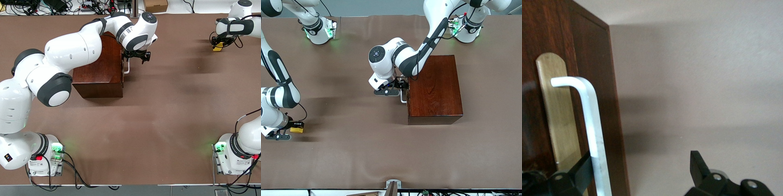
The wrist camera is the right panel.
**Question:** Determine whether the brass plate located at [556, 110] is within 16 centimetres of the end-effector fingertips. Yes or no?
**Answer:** Yes.

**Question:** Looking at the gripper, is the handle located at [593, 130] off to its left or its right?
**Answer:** left

